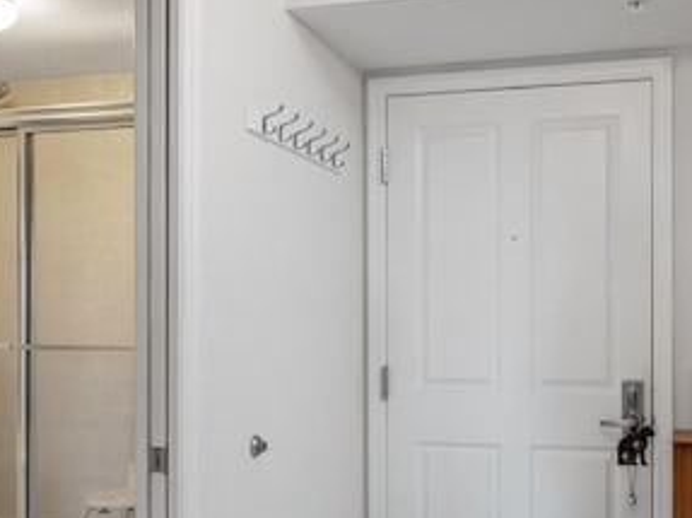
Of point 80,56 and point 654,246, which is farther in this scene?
point 80,56

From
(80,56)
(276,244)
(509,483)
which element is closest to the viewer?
(276,244)

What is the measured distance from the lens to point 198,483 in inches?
82.4

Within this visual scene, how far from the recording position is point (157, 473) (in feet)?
6.82

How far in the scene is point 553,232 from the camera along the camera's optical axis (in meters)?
3.01

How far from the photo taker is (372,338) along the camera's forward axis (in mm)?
3201

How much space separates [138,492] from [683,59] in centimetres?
217

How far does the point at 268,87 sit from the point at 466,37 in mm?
718

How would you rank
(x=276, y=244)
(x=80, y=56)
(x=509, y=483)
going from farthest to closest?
(x=80, y=56)
(x=509, y=483)
(x=276, y=244)

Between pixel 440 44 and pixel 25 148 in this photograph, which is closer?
pixel 440 44

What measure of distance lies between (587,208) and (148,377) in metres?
1.61

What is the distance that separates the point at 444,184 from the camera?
3.15 m

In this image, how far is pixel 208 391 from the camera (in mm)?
2143

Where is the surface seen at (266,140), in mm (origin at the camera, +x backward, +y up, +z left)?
(-2477, 317, 208)

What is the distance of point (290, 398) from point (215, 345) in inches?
18.5

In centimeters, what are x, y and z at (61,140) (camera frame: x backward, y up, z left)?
(-347, 43, 104)

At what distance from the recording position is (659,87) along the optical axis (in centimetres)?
291

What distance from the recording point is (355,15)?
8.78 feet

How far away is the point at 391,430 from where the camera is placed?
10.4ft

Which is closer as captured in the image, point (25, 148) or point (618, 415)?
point (618, 415)

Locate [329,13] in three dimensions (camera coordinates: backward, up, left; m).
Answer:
(-2.67, 0.71, 0.04)

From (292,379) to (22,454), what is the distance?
1.30 m

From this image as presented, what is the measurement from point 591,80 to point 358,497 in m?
1.66
